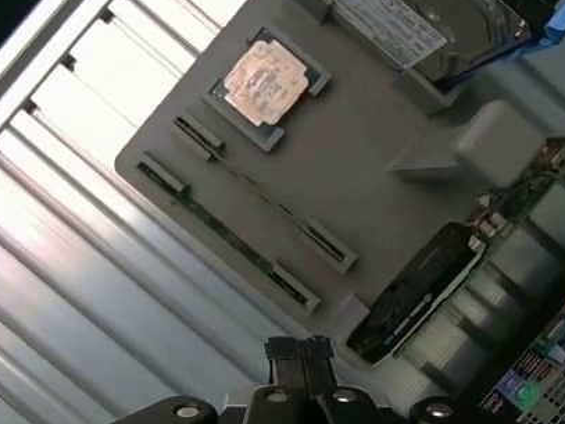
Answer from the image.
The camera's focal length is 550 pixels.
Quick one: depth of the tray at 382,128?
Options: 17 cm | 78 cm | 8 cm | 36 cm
36 cm
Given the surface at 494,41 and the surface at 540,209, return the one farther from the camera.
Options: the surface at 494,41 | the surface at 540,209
the surface at 540,209
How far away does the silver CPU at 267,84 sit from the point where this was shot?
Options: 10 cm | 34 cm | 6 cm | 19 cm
34 cm
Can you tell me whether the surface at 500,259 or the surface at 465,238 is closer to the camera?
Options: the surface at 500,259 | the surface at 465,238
the surface at 465,238
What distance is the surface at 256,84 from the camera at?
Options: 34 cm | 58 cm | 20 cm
34 cm
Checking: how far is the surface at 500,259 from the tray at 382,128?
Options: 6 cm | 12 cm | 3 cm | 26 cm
12 cm
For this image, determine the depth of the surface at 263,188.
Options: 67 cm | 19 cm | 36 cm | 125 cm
36 cm
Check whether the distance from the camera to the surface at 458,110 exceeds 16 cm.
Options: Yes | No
Yes
